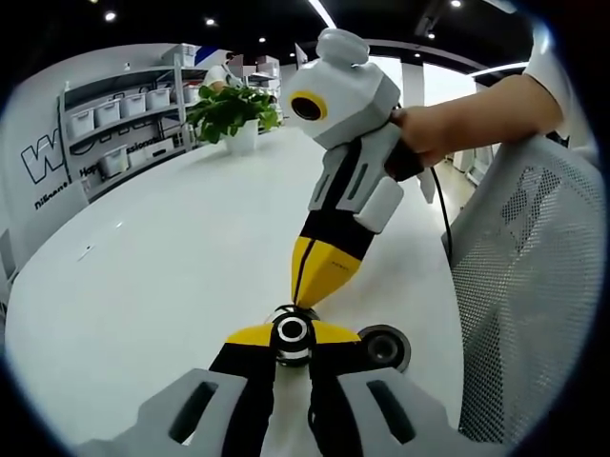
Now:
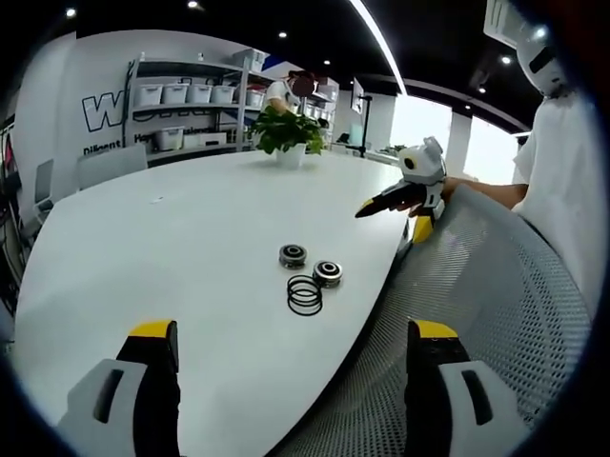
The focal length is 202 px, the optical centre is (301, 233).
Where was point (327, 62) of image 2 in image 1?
[262, 39]
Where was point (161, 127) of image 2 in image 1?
[103, 152]
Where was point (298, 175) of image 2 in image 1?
[256, 158]
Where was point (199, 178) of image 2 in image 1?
[136, 200]
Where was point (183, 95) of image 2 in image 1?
[117, 112]
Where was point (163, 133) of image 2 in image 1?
[106, 159]
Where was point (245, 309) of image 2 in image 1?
out of view
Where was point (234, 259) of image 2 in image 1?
[185, 362]
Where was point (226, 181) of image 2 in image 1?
[166, 193]
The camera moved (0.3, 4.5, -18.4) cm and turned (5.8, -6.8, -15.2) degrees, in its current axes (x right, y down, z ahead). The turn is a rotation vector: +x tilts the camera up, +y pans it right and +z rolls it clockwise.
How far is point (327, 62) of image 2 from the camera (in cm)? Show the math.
In image 1: (262, 39)
Lens distortion: too large to triangulate
Estimated depth: about 332.2 cm
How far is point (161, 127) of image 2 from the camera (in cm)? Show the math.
In image 1: (103, 152)
Lens distortion: too large to triangulate
Estimated depth: about 188.6 cm
